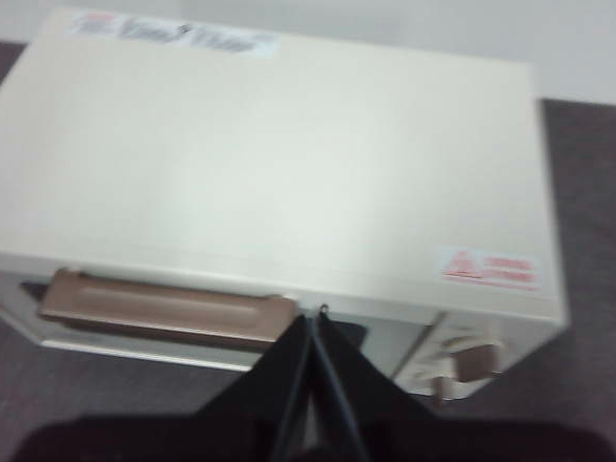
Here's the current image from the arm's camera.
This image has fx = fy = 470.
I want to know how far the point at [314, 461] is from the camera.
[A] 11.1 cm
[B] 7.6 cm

A

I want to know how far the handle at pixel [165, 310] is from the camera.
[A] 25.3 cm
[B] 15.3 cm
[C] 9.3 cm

A

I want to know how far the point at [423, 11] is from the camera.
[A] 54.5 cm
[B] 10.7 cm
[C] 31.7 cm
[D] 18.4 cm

A

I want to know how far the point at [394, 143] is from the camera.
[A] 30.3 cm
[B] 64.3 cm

A

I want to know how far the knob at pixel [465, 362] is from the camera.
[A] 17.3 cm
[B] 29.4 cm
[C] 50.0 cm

B

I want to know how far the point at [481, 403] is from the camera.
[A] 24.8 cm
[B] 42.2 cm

B

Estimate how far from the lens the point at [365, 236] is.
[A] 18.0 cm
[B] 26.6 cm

B

